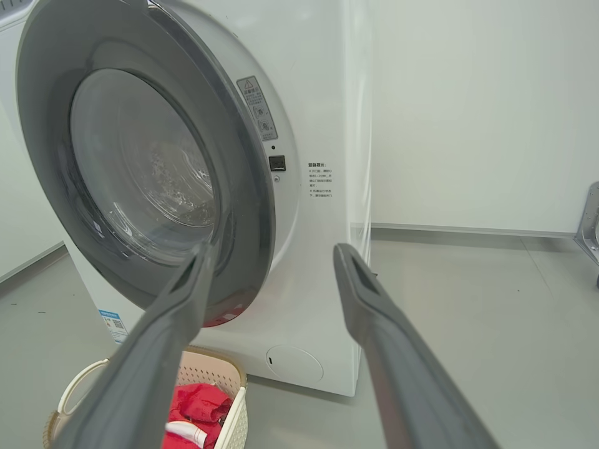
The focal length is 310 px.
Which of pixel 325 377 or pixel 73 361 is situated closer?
pixel 325 377

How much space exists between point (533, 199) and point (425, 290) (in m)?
0.416

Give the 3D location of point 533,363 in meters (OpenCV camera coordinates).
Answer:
(0.494, 0.294, 0.665)

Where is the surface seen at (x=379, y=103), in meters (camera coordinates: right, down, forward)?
(0.227, -0.353, 0.949)

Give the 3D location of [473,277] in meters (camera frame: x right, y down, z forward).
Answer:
(0.517, 0.160, 0.960)

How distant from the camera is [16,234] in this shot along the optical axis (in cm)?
110.4

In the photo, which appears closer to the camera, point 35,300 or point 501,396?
point 501,396

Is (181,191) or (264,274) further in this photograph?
(181,191)

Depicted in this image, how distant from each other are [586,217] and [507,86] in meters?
0.455

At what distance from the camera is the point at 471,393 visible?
0.608 meters

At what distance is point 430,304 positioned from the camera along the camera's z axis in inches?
34.08

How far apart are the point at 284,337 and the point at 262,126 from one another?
1.204ft

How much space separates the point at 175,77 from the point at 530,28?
0.884 meters

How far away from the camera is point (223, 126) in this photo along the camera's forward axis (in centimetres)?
30.9

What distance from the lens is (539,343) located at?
2.327 feet

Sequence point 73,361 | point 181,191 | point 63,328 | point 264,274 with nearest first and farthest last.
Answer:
point 264,274
point 181,191
point 73,361
point 63,328

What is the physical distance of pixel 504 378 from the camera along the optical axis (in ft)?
2.084

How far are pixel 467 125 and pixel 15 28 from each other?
103.1 centimetres

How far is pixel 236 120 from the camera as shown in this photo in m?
0.300

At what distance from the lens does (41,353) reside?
0.753m

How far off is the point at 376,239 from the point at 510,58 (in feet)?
2.148

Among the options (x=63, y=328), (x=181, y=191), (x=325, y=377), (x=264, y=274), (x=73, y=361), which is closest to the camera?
(x=264, y=274)

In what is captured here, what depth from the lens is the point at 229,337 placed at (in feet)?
1.940
